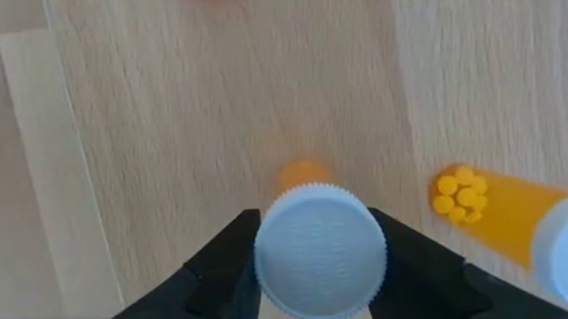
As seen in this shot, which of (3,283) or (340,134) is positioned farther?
(3,283)

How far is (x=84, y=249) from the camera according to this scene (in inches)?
6.66

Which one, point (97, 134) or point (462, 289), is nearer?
point (462, 289)

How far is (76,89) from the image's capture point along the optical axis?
0.420 ft

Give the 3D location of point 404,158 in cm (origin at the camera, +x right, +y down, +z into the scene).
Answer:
(4.0, 0.0, 14.6)

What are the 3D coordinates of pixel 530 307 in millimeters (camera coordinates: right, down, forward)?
(35, 21, 61)

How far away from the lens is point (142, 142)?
0.432 ft

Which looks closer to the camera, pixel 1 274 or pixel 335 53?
pixel 335 53

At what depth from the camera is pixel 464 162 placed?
149 millimetres

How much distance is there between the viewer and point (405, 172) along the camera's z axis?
0.146 meters

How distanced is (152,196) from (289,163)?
45 mm

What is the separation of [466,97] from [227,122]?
81 mm

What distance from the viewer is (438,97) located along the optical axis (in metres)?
0.145

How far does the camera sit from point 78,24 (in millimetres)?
126

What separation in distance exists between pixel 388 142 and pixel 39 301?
0.152 meters

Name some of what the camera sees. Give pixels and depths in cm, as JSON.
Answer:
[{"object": "orange pill bottle", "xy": [321, 249], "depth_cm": 8.4}]

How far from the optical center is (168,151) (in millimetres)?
133

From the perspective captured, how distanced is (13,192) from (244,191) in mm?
98
